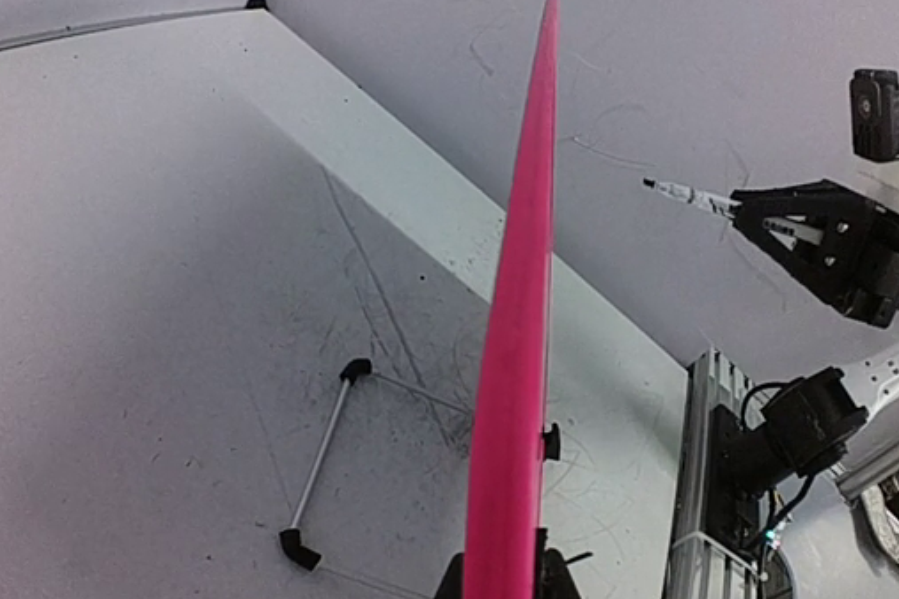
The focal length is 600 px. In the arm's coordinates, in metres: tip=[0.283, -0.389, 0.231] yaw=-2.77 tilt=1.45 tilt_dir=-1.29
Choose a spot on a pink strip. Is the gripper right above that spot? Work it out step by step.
Pink strip: at (502, 518)
Spot straight below the gripper: below the picture
Error right in the picture ~ -0.025 m
Error up in the picture ~ -0.015 m, ignoring height (the point only appears above the landing spot because of the viewpoint)
Picture right, in the arm's axes = (cos(yaw), sin(yaw)) = (cos(-2.77), sin(-2.77)) = (-0.932, -0.363)
Picture up, in the arm's axes = (-sin(yaw), cos(yaw)) = (0.363, -0.932)
Move = error right * picture right + error up * picture up = -0.025 * (-0.932, -0.363) + (-0.015) * (0.363, -0.932) = (0.018, 0.023) m
Target = tip + move = (0.283, -0.389) + (0.018, 0.023) = (0.301, -0.366) m
Length of the move = sqrt(0.018**2 + 0.023**2) = 0.029 m
Lined up (within 0.02 m)? 0.029 >= 0.02, so no
